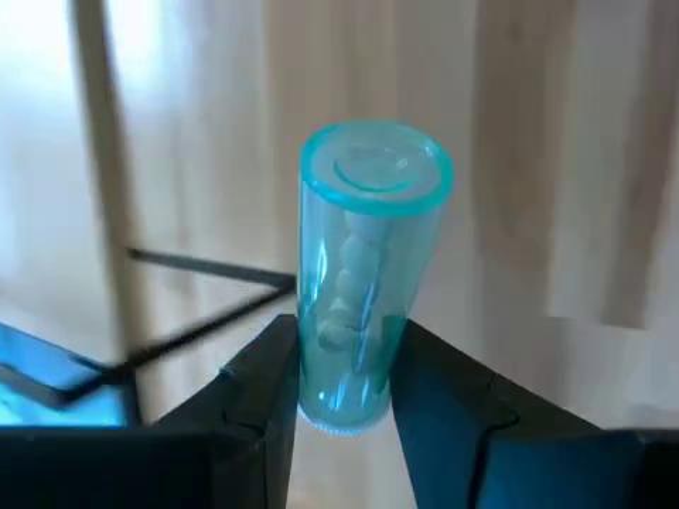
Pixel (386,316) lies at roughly 86 mm from the camera.
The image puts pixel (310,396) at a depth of 102 mm.
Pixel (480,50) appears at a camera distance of 243 mm.
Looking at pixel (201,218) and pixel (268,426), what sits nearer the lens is pixel (268,426).
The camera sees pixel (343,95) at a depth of 287 mm.
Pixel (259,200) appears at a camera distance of 338 mm.
